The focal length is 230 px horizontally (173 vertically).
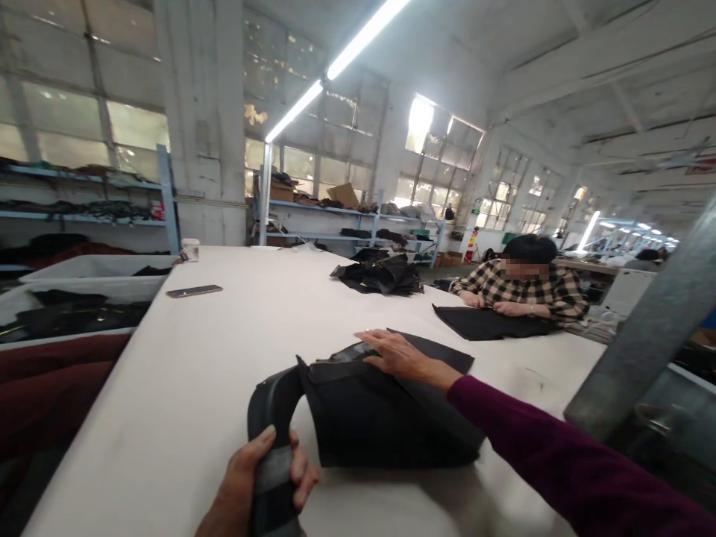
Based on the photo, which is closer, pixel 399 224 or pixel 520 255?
pixel 520 255

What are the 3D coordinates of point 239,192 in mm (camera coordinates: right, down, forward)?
(-1789, -1537, 3628)

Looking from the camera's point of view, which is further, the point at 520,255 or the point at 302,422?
the point at 520,255

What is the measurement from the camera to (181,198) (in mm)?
3336

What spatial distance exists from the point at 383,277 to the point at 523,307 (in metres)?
0.612

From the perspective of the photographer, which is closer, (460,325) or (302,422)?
(302,422)

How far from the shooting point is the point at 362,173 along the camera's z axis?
14.830ft

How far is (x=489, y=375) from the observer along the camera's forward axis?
1.683 feet

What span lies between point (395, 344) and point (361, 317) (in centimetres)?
45.1

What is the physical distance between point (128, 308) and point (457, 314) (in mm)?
1623

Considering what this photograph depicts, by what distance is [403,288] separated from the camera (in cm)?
111.9

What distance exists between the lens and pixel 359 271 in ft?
3.785

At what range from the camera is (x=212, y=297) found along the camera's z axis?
3.026 feet

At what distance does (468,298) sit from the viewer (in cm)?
104.4

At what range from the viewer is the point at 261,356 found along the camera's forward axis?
1.776ft

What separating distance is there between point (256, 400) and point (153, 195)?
15.212ft

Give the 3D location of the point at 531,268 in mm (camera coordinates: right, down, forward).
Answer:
(730, -1, 946)

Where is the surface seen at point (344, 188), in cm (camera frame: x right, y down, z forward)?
(-20.5, -169.7, 376.2)

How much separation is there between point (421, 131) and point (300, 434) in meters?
5.840

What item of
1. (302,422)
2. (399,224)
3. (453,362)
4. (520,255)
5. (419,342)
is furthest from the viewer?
(399,224)

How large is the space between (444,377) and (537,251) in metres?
0.933

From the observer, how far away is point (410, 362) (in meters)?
0.331

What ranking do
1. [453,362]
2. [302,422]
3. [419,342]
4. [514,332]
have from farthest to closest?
[514,332] > [419,342] > [453,362] > [302,422]
